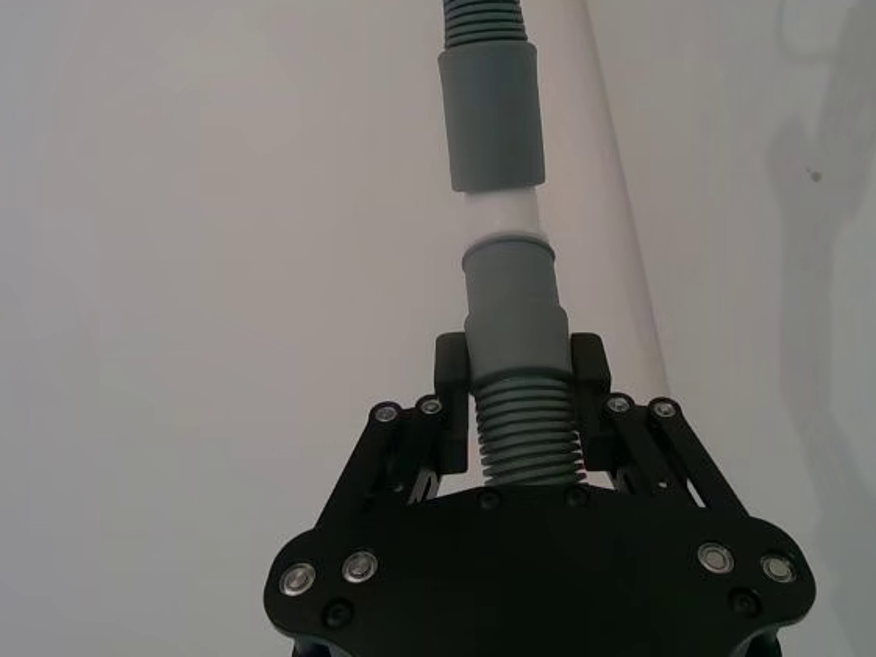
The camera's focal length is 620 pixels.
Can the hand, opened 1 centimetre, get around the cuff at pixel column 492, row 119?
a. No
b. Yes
a
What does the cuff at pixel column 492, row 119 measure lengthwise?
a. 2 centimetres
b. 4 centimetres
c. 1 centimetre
b
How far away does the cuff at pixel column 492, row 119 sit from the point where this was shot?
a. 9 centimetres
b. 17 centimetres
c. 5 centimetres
b
